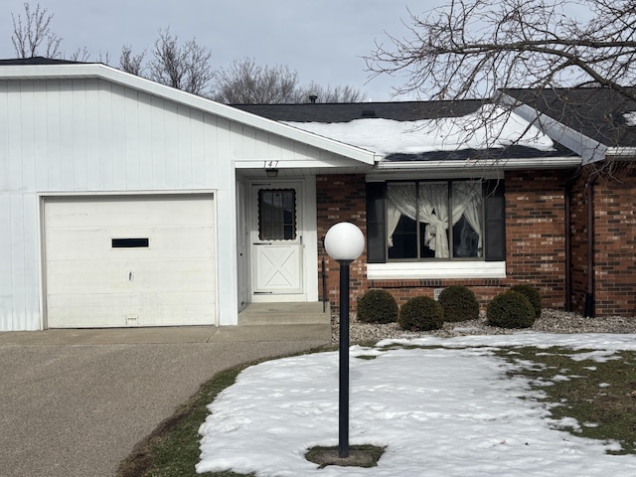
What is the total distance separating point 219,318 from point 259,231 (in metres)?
2.45

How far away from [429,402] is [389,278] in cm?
593

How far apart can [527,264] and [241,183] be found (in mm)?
5401

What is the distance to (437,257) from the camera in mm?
11594

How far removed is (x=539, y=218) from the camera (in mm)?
11367

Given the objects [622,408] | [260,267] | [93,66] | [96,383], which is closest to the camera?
[622,408]

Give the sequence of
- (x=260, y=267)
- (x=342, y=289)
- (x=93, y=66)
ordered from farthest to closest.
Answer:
1. (x=260, y=267)
2. (x=93, y=66)
3. (x=342, y=289)

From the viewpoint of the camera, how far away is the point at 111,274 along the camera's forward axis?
1009 centimetres

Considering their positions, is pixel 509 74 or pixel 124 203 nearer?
pixel 509 74

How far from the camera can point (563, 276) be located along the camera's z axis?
1136 cm

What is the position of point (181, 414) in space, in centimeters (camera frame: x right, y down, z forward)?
(-122, 158, 558)

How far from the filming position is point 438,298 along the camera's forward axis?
425 inches

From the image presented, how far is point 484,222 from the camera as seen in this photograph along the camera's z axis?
37.6 ft

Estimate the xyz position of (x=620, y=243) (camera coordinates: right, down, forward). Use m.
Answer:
(5.05, 0.09, 10.41)

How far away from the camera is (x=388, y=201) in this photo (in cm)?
1163

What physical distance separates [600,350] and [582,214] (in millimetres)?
3659

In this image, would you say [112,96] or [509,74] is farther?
[112,96]

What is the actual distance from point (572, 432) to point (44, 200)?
8535 millimetres

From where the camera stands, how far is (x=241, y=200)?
37.2 ft

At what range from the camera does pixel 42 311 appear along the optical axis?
995cm

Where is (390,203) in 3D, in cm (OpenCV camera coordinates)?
(135, -66, 1164)

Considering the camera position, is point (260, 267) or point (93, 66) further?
point (260, 267)

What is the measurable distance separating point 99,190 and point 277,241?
11.2 ft
